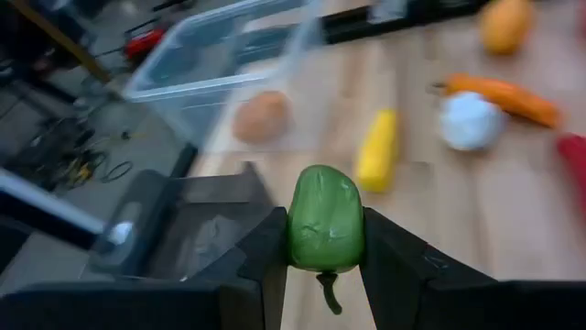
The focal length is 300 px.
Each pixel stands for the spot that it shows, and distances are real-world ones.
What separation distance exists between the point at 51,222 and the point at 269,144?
149.7cm

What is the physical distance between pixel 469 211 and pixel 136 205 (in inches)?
15.55

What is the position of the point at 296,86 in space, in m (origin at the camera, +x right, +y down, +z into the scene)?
(0.001, -0.092, 0.337)

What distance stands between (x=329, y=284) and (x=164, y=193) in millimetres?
374

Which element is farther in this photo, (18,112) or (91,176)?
(18,112)

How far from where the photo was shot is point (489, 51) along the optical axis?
40.2 cm

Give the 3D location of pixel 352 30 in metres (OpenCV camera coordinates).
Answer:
(0.100, -0.244, 0.526)

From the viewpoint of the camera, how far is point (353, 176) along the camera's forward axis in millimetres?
365

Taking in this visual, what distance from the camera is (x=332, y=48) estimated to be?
542 mm

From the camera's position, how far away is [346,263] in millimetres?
91

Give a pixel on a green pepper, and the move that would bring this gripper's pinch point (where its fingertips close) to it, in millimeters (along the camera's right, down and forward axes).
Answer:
(326,218), offset (-1, -3, -18)

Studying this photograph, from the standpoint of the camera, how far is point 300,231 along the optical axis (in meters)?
0.091

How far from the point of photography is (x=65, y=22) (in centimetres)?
261.1

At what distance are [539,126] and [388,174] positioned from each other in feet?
0.552

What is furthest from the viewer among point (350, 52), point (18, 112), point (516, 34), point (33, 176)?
point (18, 112)

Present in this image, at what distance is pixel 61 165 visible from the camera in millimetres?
2528

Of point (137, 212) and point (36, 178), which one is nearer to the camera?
point (137, 212)

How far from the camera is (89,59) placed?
2596mm
